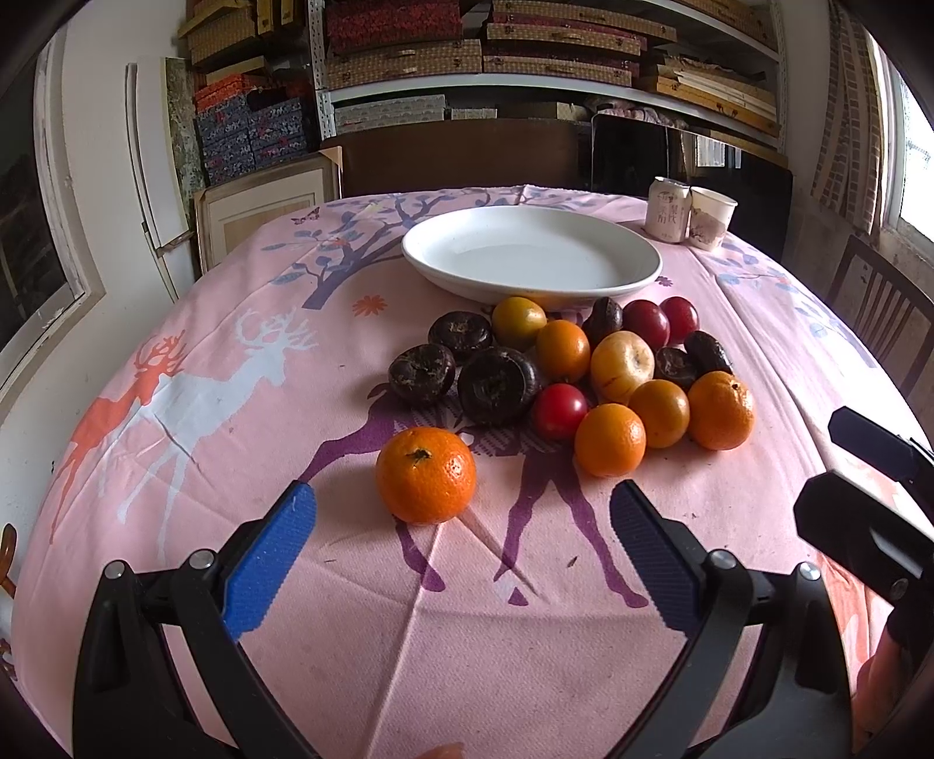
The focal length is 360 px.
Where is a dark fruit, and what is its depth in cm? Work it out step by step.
Location: (497, 383)
Edge pixels: (469, 417), (523, 355)
Span in the image = sqrt((523 - 469)^2 + (417 - 355)^2) = 82 px
Real span: about 4.4 cm
Depth = focal length * real span / span in the image = 360 * 4.4 / 82 = 19.3 cm
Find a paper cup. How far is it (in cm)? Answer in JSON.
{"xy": [711, 209], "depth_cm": 36.1}
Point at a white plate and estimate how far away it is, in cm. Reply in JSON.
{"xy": [562, 259], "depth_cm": 35.1}
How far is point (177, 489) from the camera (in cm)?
16.2
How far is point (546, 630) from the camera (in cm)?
11.3
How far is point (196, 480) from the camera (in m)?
0.17
